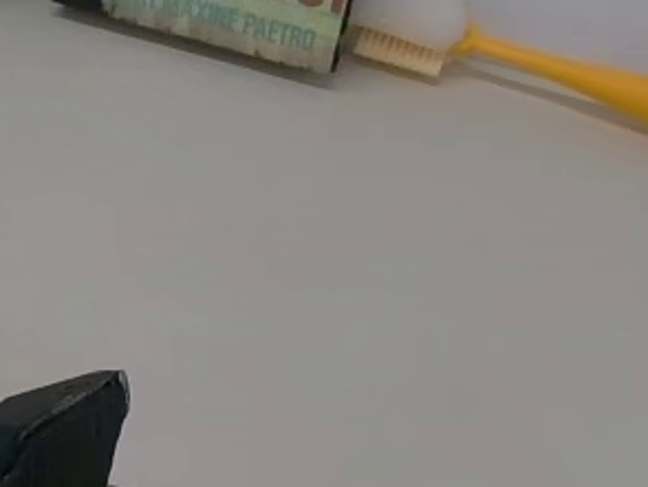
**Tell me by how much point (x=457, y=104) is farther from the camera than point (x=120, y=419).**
around 43.0 cm

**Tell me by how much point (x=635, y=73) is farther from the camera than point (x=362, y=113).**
around 7.5 cm

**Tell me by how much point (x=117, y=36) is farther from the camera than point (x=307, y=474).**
around 23.7 cm

